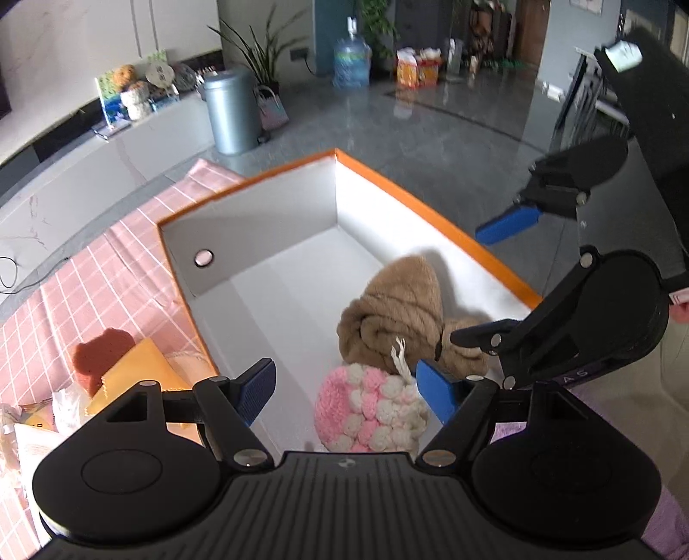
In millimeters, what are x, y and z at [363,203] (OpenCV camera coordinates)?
(18, -92, 358)

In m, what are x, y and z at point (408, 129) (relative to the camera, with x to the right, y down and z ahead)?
(0.333, -0.858, 1.613)

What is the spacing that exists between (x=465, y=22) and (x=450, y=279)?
148.26 inches

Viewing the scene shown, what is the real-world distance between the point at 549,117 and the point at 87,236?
3.259 metres

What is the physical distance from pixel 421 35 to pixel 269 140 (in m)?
1.782

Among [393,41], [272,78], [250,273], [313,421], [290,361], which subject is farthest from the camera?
[393,41]

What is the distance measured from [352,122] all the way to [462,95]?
1157 millimetres

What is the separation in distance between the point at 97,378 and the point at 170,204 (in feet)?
1.099

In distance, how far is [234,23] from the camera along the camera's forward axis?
1302mm

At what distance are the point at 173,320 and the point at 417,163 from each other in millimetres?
1311

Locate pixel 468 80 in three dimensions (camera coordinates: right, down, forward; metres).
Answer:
(1.178, -1.994, 2.517)

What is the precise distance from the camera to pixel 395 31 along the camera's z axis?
6.074 feet

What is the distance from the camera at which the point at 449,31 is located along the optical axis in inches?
89.50

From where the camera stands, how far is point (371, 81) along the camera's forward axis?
2.196 m

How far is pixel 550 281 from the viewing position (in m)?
0.977

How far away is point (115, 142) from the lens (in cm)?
103.0

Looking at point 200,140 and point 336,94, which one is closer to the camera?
point 200,140

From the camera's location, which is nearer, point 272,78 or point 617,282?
point 617,282

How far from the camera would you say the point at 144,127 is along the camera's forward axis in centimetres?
111.2

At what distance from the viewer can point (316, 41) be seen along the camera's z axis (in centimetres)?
180.6

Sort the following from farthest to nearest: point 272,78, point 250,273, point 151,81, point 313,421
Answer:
point 272,78, point 151,81, point 250,273, point 313,421

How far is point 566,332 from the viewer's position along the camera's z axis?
0.110m

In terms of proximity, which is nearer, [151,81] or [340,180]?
[340,180]
